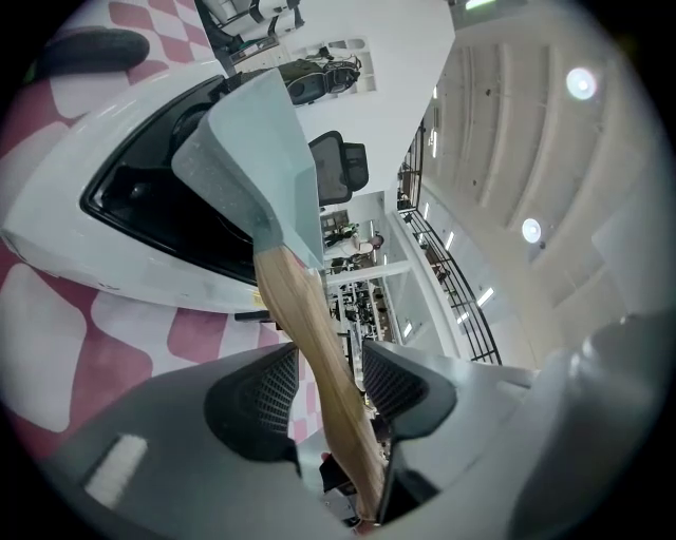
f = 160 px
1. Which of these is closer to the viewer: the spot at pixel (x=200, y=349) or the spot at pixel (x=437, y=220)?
the spot at pixel (x=200, y=349)
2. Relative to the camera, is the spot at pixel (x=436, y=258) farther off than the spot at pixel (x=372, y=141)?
yes
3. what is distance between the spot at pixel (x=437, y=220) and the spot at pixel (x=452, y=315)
roughly 5.36 metres
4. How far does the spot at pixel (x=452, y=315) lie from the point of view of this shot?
roughly 2.85 metres
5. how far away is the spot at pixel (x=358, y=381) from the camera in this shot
roughly 1.45 metres
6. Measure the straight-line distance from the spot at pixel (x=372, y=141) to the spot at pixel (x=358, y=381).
roughly 3.73 metres
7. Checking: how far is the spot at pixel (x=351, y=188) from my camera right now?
roughly 1.10 metres
